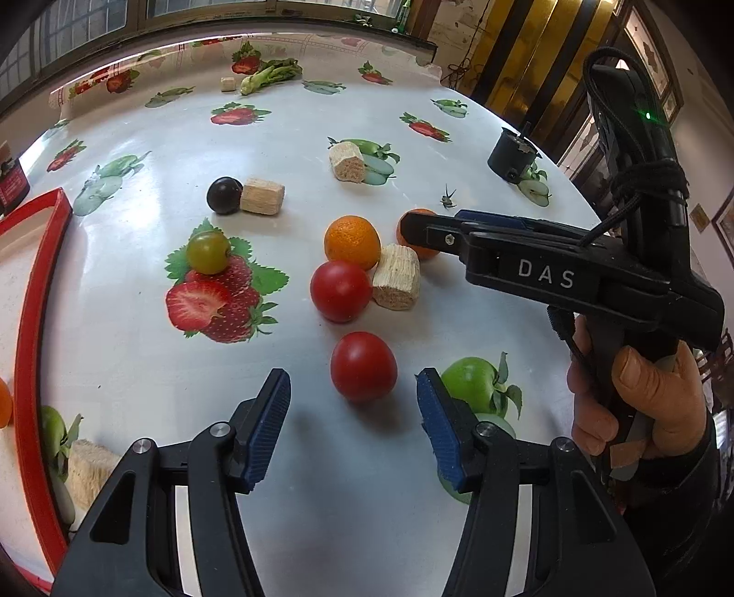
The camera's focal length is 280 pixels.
in the image, relative to the red tomato at (364, 365), is the green tomato at (208, 252) left or right?
left
For the fruit at (397, 283) to end up at the dark plum, does it shift right or left?
left
Toward the green tomato at (208, 252), does the red tomato at (364, 365) need to move up or down in the image?
up
Is the width of the fruit at (397, 283) greater than 68mm? Write 1 for yes and 0 for no.
0
